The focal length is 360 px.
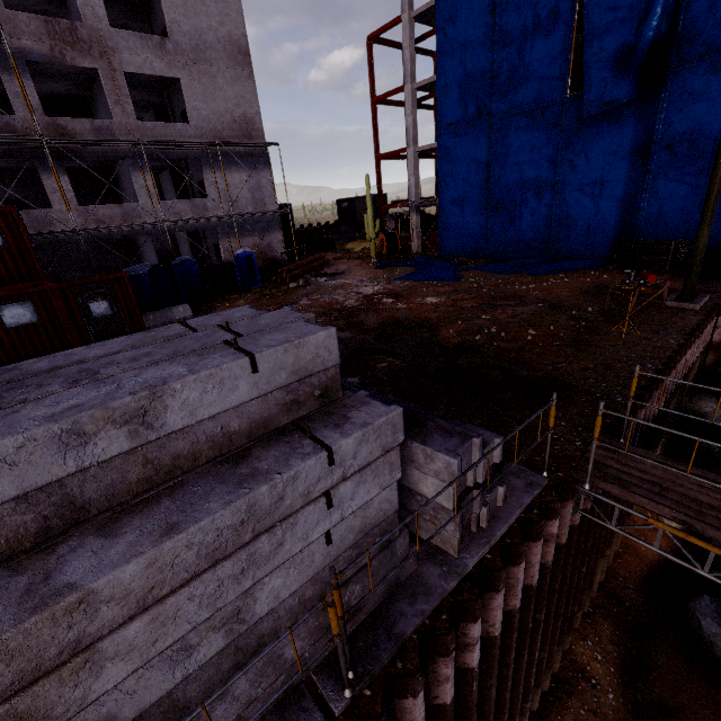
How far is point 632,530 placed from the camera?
10.1m

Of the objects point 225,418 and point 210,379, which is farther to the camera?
point 225,418

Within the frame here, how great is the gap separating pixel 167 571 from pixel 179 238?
3525 cm

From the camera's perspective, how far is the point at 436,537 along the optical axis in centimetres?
450

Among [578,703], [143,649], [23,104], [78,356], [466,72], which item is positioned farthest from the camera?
[466,72]

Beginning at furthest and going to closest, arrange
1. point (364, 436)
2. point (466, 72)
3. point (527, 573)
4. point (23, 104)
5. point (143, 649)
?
point (466, 72)
point (23, 104)
point (527, 573)
point (364, 436)
point (143, 649)

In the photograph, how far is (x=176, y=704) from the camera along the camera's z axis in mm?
2555

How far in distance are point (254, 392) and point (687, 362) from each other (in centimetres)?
1246

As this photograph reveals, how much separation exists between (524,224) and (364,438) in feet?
73.5

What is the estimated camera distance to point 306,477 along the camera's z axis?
2.85 meters

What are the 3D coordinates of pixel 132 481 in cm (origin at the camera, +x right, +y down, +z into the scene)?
(-164, 87, 259)

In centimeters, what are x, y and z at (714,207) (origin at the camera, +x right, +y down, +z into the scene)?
(1085, -467, 1104)

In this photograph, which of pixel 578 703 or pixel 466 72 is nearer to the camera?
pixel 578 703

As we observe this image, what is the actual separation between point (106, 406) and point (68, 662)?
4.68ft

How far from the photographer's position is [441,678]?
3.92m

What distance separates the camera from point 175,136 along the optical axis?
20.9 metres

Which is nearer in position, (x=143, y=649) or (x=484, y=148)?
(x=143, y=649)

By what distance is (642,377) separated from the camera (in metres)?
8.02

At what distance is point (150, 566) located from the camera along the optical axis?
2.20 meters

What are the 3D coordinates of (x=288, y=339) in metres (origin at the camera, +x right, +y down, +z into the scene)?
(-0.64, -0.19, 3.23)

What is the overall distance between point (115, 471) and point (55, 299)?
605 inches

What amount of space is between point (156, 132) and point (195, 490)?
81.0 feet

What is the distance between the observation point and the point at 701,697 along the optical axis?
24.3 feet
